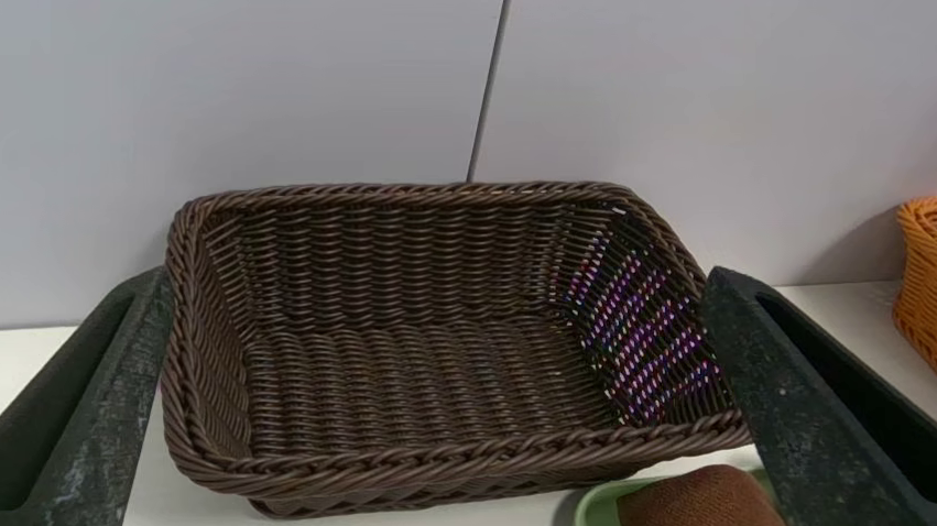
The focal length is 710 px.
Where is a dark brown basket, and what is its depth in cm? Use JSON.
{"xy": [438, 350], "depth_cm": 47.8}
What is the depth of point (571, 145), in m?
0.445
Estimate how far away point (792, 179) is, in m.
0.497
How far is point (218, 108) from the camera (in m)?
0.388
